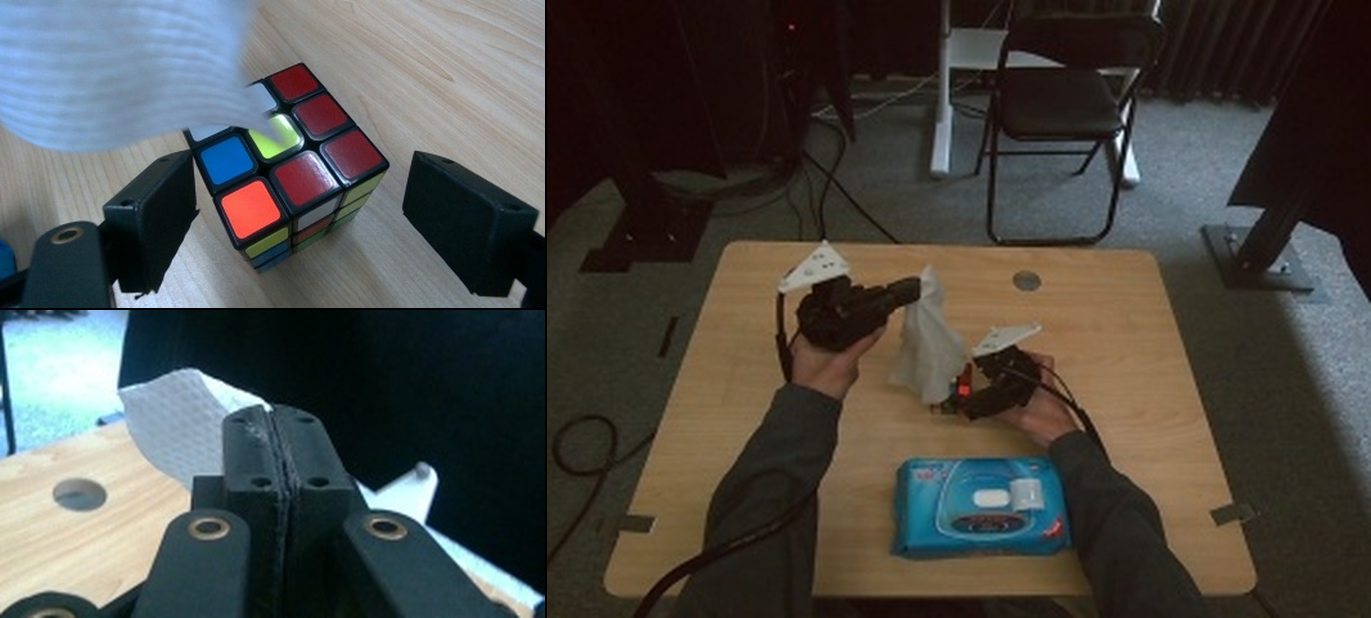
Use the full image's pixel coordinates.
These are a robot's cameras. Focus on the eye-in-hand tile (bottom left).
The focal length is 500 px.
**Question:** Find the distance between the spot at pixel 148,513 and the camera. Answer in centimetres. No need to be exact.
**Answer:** 47

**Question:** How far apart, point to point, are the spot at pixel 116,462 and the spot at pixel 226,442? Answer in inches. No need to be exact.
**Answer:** 18

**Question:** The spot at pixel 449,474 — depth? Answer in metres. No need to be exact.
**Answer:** 1.33

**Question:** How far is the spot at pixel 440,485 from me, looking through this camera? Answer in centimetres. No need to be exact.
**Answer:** 135

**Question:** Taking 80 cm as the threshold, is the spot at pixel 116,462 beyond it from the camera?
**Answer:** no

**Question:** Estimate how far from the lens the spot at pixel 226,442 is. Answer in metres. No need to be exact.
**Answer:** 0.10

